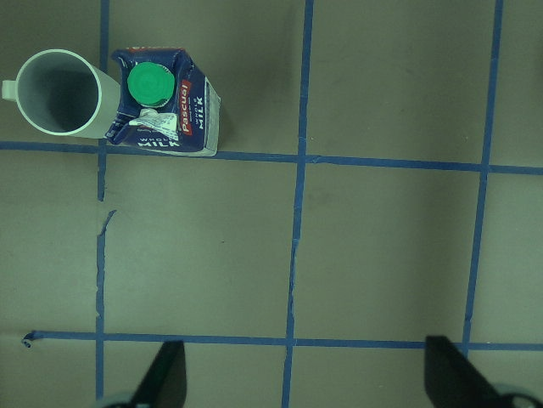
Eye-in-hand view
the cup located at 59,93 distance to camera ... 17.9 inches
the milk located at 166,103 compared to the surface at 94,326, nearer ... the milk located at 166,103
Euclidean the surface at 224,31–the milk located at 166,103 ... 8.8 inches
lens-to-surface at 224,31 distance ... 18.9 inches
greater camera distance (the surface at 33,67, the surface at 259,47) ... the surface at 259,47
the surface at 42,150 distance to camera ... 19.1 inches
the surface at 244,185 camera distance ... 19.7 inches
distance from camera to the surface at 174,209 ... 19.7 inches
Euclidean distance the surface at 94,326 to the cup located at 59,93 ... 11.5 inches
